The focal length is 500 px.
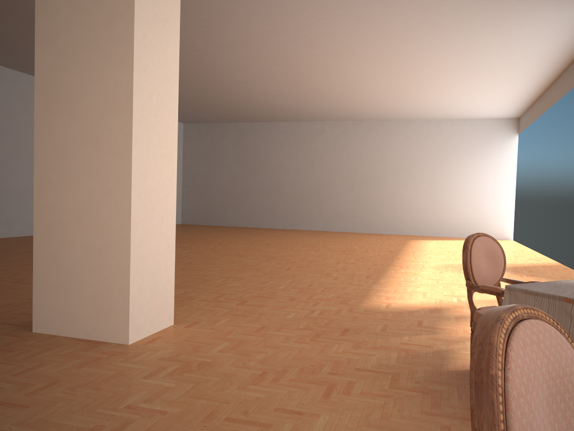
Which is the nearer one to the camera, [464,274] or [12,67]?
[464,274]

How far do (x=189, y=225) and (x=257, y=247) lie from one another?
8507 millimetres

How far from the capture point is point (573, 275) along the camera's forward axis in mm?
8260

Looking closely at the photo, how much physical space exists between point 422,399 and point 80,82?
10.7 ft

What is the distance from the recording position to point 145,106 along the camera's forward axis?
379 centimetres

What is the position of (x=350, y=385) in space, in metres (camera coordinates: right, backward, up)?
(0.39, -3.04, -1.00)

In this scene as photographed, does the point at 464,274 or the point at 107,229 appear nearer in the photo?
the point at 464,274

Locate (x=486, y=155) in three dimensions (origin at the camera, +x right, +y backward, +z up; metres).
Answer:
(6.63, -16.54, 2.21)

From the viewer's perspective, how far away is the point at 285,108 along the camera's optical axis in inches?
623

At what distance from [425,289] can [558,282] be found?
3542mm

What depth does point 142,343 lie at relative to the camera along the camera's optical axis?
148 inches

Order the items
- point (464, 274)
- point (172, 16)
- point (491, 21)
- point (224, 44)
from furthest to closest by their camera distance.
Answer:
point (224, 44) → point (491, 21) → point (172, 16) → point (464, 274)

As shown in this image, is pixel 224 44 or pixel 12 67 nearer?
pixel 224 44

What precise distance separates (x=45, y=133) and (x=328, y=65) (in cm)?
775

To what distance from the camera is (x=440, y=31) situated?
27.3ft

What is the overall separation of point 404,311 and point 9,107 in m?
10.9

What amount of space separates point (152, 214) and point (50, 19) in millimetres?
1677

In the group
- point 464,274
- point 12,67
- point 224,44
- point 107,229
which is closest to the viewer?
point 464,274

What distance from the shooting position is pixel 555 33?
8.26 metres

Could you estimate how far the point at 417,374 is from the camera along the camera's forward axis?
10.7 feet

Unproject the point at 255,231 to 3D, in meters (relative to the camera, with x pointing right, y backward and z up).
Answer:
(-1.05, -16.84, -0.34)

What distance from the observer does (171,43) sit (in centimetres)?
411

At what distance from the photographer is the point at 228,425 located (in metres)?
2.45
